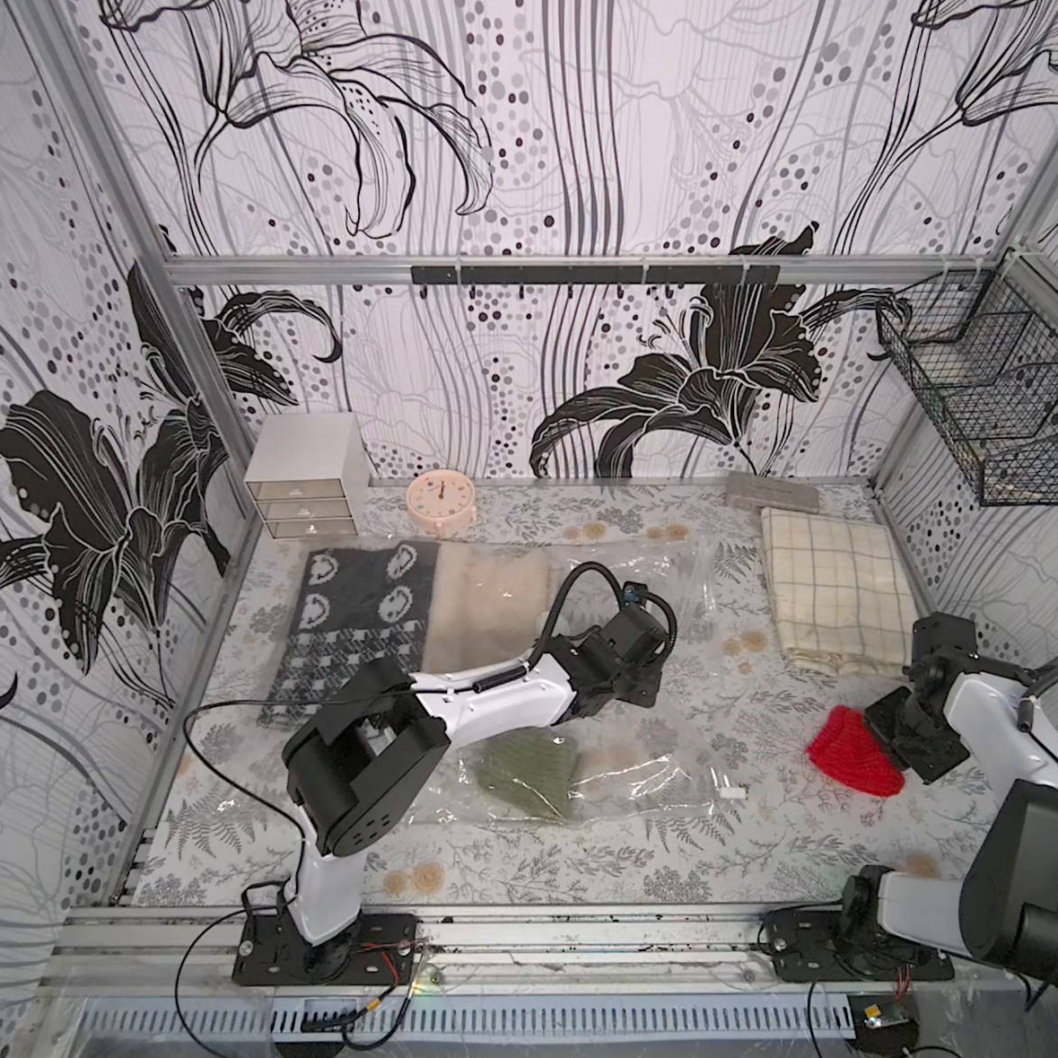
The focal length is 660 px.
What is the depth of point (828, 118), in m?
0.807
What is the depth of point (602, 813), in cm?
84.0
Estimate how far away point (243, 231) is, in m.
0.903
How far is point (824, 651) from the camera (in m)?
0.973
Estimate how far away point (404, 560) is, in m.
1.047
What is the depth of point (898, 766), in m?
0.775
